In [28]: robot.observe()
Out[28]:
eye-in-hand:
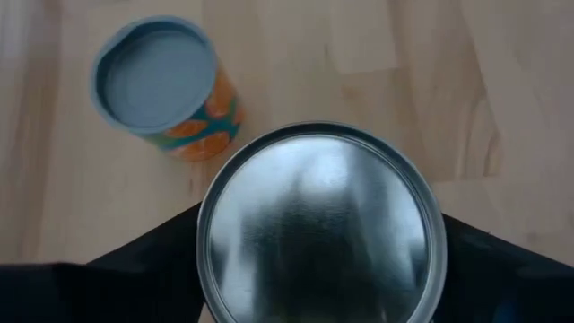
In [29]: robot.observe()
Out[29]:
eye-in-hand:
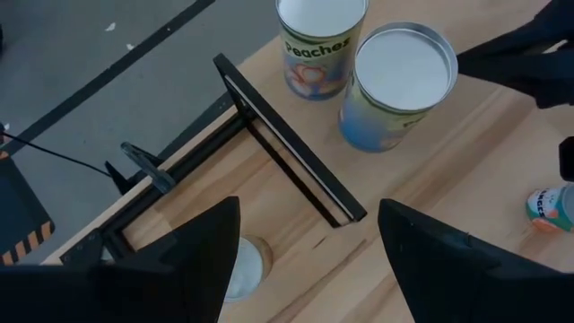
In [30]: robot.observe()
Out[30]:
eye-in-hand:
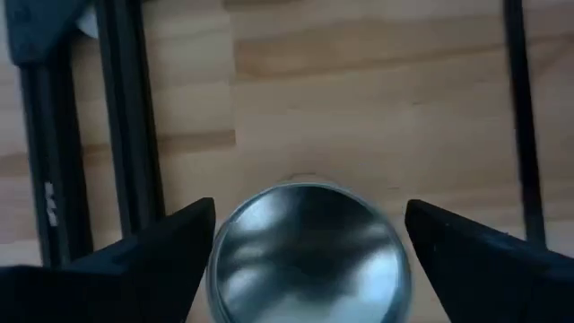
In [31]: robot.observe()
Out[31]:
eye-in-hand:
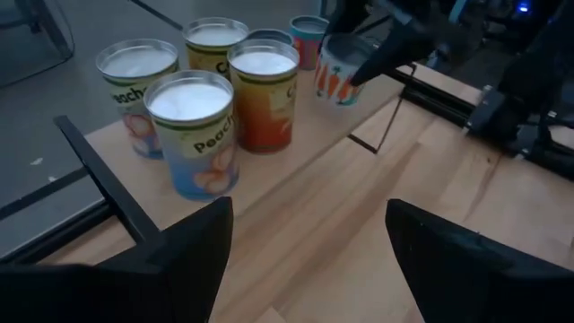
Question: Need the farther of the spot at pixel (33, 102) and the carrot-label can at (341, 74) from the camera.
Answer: the spot at pixel (33, 102)

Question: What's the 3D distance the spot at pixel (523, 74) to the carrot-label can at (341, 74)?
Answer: 41.2cm

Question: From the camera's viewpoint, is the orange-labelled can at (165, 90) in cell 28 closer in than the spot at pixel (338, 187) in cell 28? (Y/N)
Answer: N

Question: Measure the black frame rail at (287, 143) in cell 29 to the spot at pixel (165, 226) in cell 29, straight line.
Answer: 26.5cm

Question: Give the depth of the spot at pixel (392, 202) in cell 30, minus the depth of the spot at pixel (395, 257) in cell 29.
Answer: 9.5cm

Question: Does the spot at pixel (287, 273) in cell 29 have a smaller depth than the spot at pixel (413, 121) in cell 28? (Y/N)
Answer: N

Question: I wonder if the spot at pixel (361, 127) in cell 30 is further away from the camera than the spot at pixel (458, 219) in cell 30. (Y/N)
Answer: Y

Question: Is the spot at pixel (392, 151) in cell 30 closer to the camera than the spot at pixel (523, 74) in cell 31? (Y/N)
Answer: Y

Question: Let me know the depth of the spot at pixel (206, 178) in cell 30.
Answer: 19.6cm

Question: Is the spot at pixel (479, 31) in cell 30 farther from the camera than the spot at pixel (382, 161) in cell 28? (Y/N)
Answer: Y

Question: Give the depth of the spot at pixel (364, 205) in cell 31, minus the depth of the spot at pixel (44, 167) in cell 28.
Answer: 27.0cm

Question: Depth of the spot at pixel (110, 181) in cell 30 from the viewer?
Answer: 19.6cm

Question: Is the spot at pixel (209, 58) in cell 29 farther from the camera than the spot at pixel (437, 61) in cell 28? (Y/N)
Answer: Y

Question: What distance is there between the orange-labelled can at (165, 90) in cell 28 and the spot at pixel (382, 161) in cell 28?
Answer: 11.7cm

